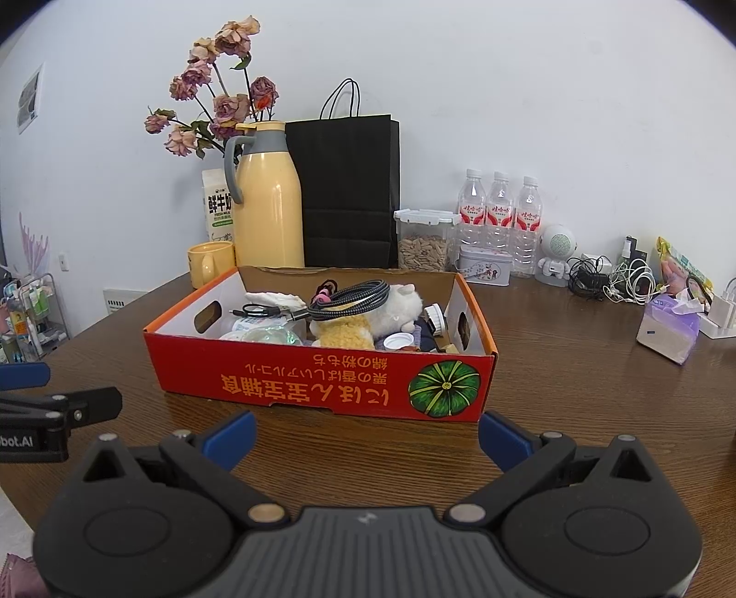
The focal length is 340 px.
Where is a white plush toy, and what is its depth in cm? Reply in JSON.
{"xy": [397, 314], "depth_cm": 35.1}
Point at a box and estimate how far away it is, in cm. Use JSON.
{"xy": [351, 382], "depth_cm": 27.9}
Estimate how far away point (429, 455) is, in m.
0.258
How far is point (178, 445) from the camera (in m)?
0.076
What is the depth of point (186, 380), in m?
0.302
